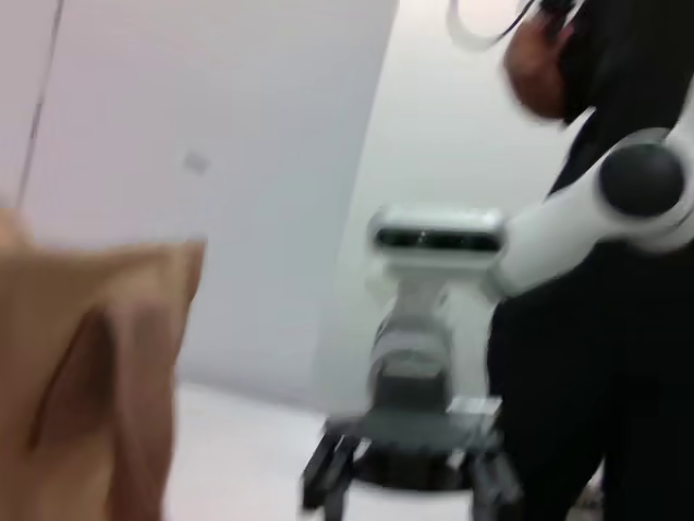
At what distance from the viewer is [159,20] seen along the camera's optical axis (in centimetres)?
85.9

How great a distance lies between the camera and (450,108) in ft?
5.945

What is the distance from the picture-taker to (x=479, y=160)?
5.935 feet

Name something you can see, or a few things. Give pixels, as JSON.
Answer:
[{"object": "person", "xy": [609, 271]}]

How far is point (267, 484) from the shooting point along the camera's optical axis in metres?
0.616

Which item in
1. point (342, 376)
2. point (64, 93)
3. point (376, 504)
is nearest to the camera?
point (376, 504)

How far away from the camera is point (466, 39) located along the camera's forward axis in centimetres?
180.0

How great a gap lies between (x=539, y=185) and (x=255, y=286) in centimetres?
119.0

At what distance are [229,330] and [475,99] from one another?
1183 millimetres

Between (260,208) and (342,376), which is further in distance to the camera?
(342,376)

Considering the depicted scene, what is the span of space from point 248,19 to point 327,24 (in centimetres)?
10.2

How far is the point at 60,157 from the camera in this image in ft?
2.812

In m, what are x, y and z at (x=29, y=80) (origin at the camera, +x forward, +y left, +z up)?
(0.828, 0.393, 0.224)

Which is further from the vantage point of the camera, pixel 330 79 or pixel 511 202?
pixel 511 202

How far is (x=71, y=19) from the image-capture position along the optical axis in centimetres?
85.1

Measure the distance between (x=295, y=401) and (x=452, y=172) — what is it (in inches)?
41.56

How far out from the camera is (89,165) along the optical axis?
86.1 centimetres

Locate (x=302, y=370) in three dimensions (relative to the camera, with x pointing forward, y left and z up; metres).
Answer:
(0.903, 0.061, -0.150)
